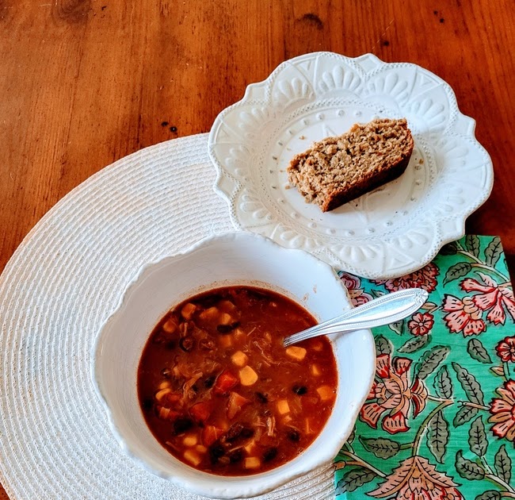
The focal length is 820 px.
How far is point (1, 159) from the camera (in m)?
0.661
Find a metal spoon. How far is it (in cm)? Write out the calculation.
Location: (368, 315)
Edges: (284, 342), (427, 294)
Apparent size = sqrt((427 - 284)**2 + (342 - 294)**2) = 151 px
Physical size ~ 9.3 cm
Distance = focal length * physical size / apparent size = 820 * 9.3 / 151 = 50.5 cm
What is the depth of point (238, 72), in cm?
69.4
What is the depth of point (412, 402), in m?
0.548
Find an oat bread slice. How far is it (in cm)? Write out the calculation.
Location: (352, 163)
Edges: (291, 185), (410, 136)
Apparent size = sqrt((410 - 291)**2 + (185 - 136)**2) = 129 px
Physical size ~ 9.9 cm
Distance = focal length * physical size / apparent size = 820 * 9.9 / 129 = 62.9 cm
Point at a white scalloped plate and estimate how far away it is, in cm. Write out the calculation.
Location: (329, 112)
Edges: (211, 131), (489, 193)
Apparent size = sqrt((489 - 211)**2 + (193 - 131)**2) = 285 px
Physical size ~ 22.1 cm
Distance = focal length * physical size / apparent size = 820 * 22.1 / 285 = 63.6 cm
